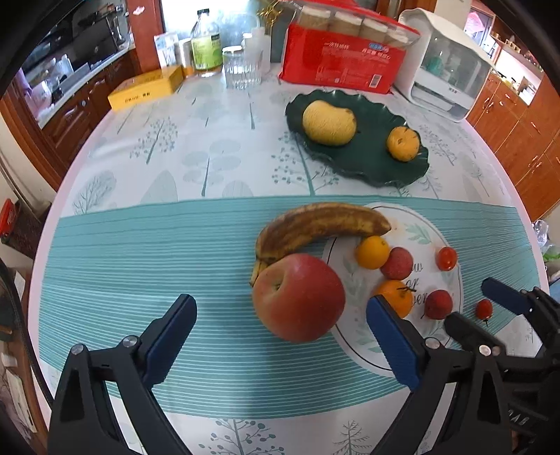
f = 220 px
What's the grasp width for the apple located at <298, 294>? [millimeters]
61
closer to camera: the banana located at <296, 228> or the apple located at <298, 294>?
apple
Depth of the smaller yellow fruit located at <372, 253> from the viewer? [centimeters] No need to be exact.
18
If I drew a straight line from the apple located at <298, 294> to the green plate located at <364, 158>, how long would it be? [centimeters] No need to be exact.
23
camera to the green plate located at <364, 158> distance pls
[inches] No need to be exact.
11
